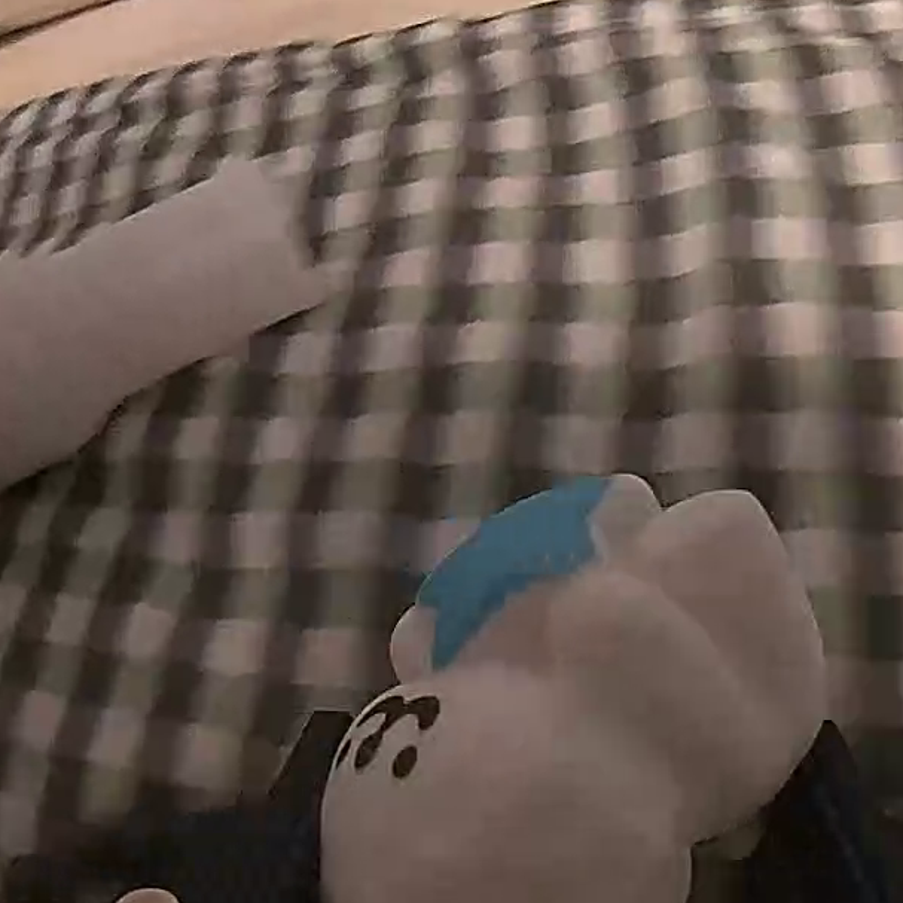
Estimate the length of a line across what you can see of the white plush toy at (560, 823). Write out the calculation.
Actual size ≈ 3.6 cm
Opposite edges: (363, 712), (687, 895)
Size in pixels = √((687 - 363)² + (895 - 712)²) = 372 px
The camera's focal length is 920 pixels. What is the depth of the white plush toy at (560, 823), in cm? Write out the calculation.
Distance from the camera = focal length × actual size / size in pixels = 920 × 3.6 / 372 = 8.9 cm
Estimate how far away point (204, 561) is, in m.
0.151
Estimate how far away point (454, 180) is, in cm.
18.7
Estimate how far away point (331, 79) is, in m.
0.216
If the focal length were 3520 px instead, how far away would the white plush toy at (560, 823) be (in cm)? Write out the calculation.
Distance from the camera = focal length × actual size / size in pixels = 3520 × 3.6 / 372 = 34.1 cm
